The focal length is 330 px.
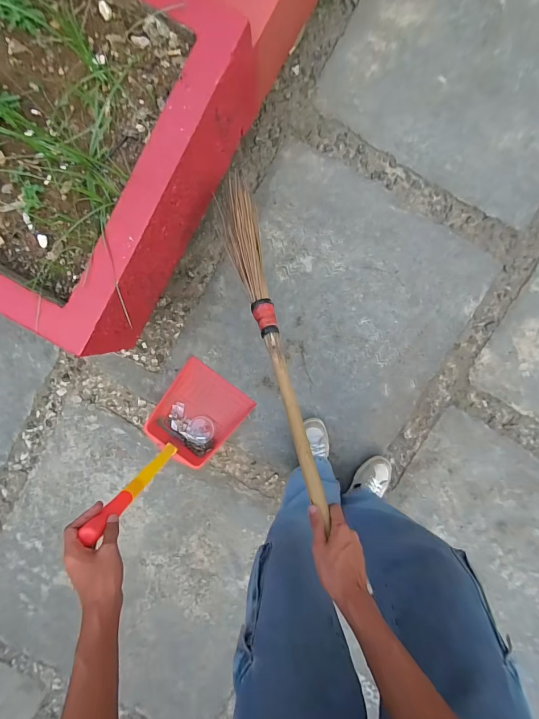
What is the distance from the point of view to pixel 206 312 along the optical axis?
1.11 meters

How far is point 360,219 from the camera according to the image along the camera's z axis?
107.6 centimetres

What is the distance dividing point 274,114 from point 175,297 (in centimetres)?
67.5

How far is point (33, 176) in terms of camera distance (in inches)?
29.46

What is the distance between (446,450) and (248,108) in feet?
3.96

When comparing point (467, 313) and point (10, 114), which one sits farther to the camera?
point (467, 313)

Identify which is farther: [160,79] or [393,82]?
[393,82]

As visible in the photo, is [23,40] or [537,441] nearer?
[23,40]

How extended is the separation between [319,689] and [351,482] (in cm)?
68.8

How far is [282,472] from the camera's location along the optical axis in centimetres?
115.9

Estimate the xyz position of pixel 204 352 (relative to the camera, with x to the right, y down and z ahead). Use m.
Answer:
(-0.223, -0.024, 1.116)

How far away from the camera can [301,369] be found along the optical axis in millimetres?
1113

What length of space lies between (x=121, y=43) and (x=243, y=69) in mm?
265

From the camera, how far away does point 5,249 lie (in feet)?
2.52

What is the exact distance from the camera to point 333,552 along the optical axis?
492 mm

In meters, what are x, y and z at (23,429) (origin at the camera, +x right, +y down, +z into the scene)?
(-0.881, 0.251, 1.164)

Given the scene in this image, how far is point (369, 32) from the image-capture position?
1.02m

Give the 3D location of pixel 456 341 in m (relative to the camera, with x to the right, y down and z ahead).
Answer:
(0.631, -0.060, 1.097)

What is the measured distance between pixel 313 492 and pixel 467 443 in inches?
32.55

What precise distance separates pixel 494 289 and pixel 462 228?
0.749ft

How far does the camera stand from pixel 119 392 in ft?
3.77
